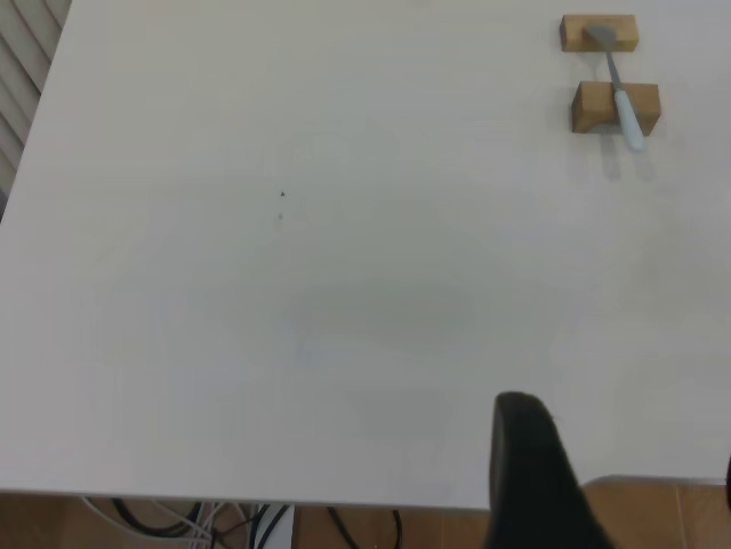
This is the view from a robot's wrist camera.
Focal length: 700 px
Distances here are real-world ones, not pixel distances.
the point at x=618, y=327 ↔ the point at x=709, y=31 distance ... 0.31 m
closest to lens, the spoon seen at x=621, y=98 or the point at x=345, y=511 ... The spoon seen at x=621, y=98
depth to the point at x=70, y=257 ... 0.54 m
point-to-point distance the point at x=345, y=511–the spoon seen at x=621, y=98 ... 1.01 m
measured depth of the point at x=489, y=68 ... 0.61 m
